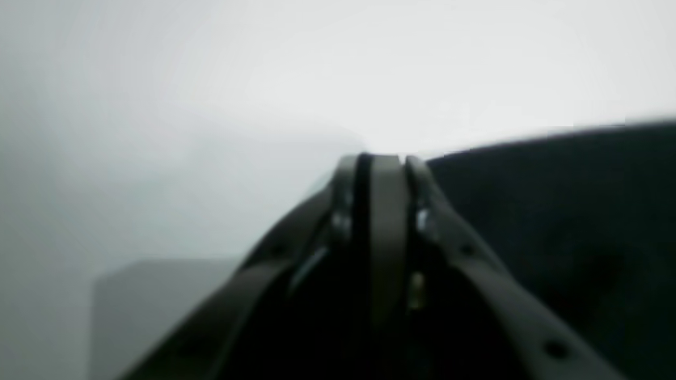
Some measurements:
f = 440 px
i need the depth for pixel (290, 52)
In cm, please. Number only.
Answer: 14
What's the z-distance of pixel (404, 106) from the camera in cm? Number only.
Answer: 14
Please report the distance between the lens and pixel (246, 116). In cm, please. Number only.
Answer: 14
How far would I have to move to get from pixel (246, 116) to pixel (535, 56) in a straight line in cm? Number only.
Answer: 9
